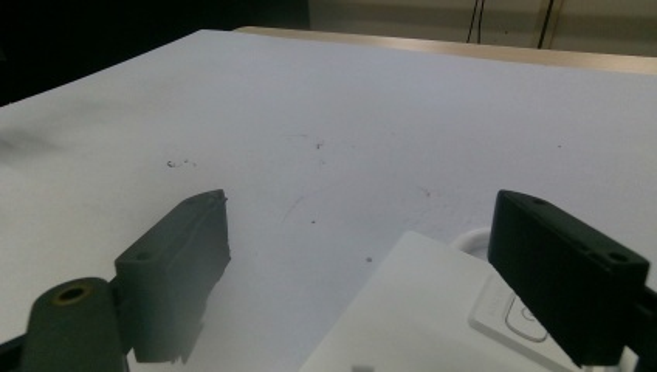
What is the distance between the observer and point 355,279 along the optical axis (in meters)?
0.175

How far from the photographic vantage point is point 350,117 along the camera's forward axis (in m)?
0.309

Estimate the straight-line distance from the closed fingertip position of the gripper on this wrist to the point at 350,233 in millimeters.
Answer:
90

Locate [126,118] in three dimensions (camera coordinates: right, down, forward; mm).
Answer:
(-226, -77, 376)

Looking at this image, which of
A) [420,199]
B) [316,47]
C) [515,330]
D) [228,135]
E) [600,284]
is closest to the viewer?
[600,284]

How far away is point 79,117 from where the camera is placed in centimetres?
39.6

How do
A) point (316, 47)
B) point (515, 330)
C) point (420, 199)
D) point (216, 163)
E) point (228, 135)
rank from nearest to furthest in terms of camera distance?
1. point (515, 330)
2. point (420, 199)
3. point (216, 163)
4. point (228, 135)
5. point (316, 47)

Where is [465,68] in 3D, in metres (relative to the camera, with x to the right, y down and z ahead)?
(0.148, -0.126, 0.357)

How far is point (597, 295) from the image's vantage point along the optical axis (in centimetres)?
6.2

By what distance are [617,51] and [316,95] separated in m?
1.295

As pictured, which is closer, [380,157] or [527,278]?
[527,278]

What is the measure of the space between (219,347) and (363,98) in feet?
0.838

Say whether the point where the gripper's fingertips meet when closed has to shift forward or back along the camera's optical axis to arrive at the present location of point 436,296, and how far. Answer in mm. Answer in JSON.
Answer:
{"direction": "forward", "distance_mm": 24}

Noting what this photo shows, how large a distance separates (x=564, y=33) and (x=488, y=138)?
127.5 centimetres

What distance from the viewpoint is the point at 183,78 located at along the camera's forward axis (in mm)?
452

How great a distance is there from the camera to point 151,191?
262 millimetres

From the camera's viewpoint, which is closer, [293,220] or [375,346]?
[375,346]

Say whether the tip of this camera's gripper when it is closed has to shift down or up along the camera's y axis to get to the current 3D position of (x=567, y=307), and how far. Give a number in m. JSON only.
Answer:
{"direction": "down", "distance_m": 0.016}

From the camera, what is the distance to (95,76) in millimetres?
511

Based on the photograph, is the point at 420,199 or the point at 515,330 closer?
the point at 515,330

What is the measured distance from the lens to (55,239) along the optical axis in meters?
0.233

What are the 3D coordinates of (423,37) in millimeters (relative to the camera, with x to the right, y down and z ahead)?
(426, -656, 1474)

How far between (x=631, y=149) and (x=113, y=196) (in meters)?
0.375

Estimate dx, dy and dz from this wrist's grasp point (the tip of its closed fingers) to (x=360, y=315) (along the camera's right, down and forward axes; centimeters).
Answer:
(0.4, 4.3, 2.2)

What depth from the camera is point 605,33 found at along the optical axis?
3.657ft

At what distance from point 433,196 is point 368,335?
0.374 feet

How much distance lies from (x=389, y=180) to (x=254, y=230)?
96 millimetres
